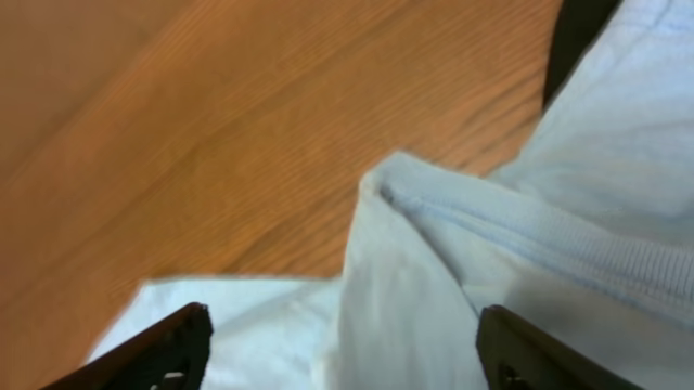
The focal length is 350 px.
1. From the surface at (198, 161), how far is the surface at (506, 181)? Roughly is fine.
About 22 centimetres apart.
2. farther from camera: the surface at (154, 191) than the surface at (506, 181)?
yes
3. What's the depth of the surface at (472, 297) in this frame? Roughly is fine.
It's 17 centimetres away.
